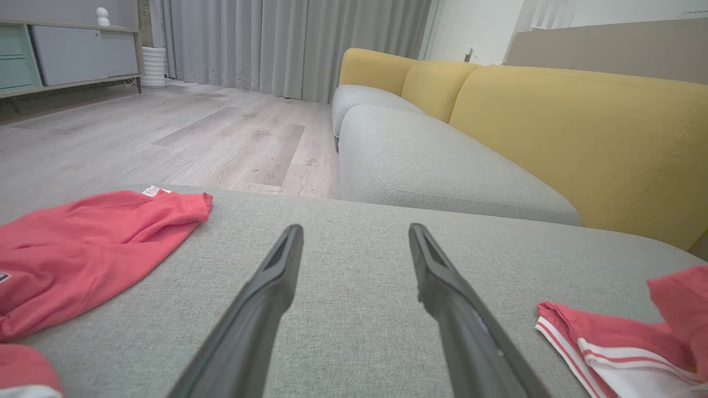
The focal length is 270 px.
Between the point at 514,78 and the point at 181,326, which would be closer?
the point at 181,326

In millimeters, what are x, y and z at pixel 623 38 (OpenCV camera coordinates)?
(1011, -652, 947)

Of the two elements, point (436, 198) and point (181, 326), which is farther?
point (436, 198)

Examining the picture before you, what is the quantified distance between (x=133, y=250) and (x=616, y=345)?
1.317 ft

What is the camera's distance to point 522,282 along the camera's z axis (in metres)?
0.279

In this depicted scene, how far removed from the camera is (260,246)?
269mm

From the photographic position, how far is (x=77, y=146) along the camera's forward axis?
1231 mm

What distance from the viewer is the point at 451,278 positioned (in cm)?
7.8

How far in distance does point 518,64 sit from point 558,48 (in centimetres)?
28.0

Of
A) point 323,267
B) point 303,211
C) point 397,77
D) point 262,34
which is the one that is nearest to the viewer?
point 323,267

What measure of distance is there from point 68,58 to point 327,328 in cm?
243.0

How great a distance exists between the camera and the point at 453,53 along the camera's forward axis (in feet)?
7.727

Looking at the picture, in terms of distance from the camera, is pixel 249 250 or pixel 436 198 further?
pixel 436 198

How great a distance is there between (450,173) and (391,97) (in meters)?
1.627

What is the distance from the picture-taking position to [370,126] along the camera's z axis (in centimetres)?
100.9

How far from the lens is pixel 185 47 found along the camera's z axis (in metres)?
3.065

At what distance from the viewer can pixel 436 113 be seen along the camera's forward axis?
174.8 cm

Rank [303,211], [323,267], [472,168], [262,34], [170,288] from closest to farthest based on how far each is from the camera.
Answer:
[170,288], [323,267], [303,211], [472,168], [262,34]

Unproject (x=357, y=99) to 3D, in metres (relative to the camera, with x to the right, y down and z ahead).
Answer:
(0.019, -0.734, 1.752)

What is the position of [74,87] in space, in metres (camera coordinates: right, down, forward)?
(-2.185, -0.973, 1.981)

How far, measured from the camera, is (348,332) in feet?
0.651

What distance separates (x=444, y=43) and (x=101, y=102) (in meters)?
2.918

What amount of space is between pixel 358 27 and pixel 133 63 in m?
2.330
